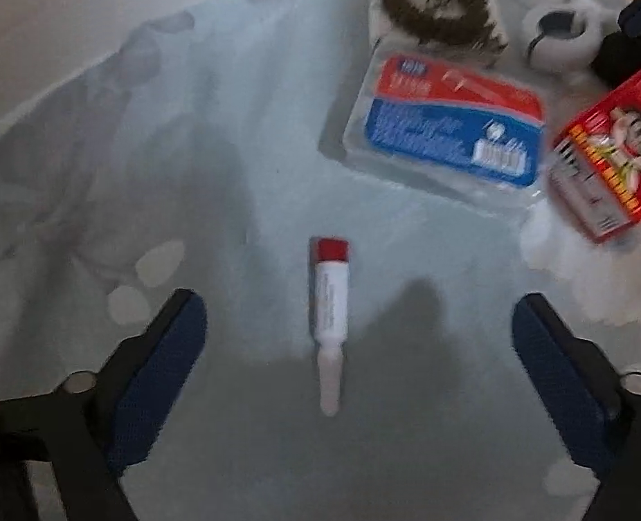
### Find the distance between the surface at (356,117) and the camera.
14.8 centimetres.

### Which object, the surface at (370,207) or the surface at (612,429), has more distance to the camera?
The surface at (370,207).

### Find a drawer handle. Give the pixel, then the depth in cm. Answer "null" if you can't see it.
null

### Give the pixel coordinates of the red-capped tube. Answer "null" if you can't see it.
(329,312)

